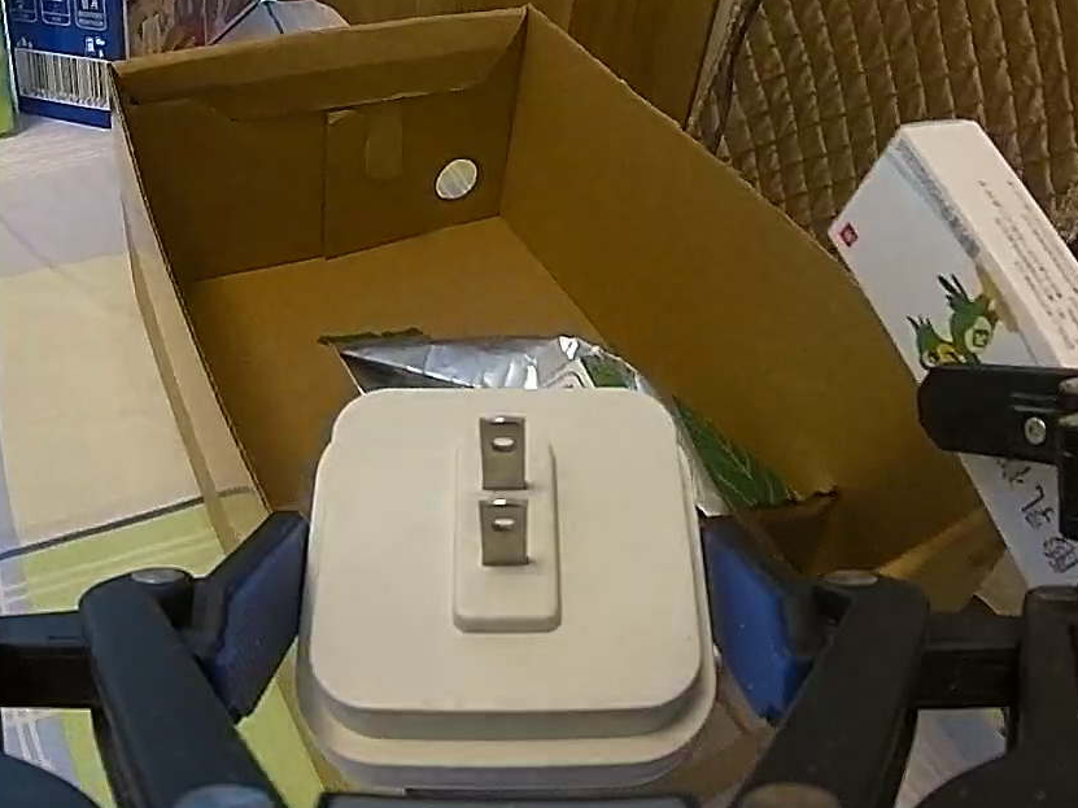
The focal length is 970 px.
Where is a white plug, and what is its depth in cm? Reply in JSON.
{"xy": [501, 582], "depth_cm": 12.6}
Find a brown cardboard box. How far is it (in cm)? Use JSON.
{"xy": [292, 214], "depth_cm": 47.7}
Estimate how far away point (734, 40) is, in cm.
91.0
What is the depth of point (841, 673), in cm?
7.9
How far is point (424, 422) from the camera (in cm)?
14.6
